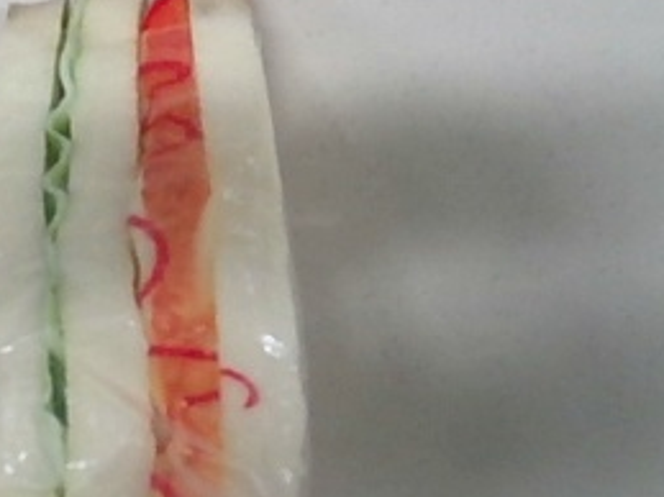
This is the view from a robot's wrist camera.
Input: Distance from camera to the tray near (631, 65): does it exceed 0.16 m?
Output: yep
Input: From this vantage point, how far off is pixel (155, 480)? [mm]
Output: Depth: 128 mm.
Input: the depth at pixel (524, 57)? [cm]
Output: It's 20.5 cm away.
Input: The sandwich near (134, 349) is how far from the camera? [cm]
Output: I'd estimate 13.3 cm.
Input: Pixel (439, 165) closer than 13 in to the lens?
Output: yep
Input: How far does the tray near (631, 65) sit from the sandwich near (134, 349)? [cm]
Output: I get 12.4 cm.
